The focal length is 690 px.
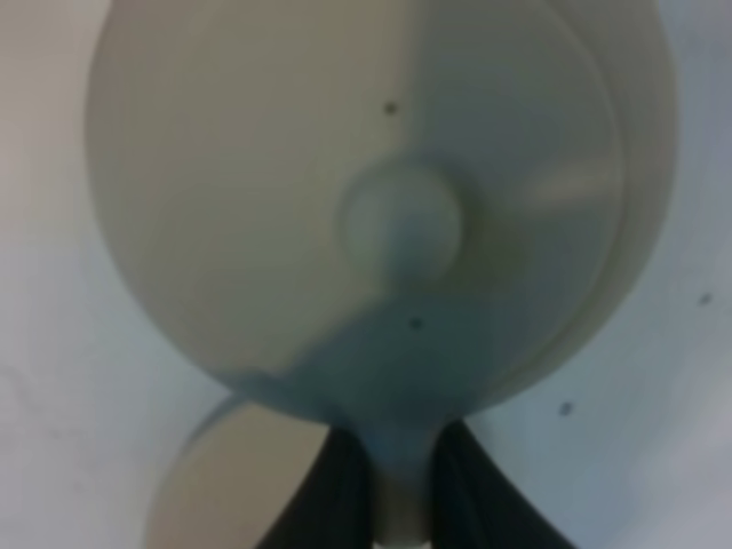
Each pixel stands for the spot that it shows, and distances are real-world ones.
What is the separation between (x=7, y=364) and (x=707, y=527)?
262 millimetres

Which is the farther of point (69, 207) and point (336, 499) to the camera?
point (69, 207)

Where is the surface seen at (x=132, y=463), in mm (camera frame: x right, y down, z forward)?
(-69, 55, 206)

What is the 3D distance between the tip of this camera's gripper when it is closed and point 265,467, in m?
0.102

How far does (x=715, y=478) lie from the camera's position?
0.274 metres

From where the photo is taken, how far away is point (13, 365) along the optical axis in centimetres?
18.8

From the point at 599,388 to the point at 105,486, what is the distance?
0.164 metres

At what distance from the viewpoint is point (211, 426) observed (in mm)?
208

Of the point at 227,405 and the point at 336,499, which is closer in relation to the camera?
the point at 336,499

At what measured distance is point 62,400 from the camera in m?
0.194

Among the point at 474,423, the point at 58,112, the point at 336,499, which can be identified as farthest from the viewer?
the point at 474,423

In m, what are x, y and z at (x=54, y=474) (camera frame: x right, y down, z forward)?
(-0.089, 0.057, 0.200)

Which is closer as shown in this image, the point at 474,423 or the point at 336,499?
the point at 336,499

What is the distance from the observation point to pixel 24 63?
6.57 inches

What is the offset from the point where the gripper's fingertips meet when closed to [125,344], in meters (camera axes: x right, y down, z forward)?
(-0.070, -0.011, 0.074)

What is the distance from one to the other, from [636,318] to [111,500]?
17.8cm

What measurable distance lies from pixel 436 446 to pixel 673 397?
0.596ft

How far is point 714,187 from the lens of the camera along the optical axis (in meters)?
0.231

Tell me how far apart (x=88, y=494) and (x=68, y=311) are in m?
0.057

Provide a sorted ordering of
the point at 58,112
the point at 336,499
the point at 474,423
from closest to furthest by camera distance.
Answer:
1. the point at 336,499
2. the point at 58,112
3. the point at 474,423

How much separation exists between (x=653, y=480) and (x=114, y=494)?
0.630 ft

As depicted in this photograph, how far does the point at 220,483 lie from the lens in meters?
0.211

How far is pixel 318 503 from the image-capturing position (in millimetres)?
90

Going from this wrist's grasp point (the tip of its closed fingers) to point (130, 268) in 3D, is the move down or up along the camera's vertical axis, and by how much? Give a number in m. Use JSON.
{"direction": "up", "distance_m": 0.032}

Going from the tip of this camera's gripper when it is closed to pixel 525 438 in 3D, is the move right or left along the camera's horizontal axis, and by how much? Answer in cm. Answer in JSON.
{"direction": "right", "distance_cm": 5.3}

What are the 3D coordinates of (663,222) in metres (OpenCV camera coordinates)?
(0.095, -0.017, 0.225)

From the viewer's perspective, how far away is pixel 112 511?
8.22 inches
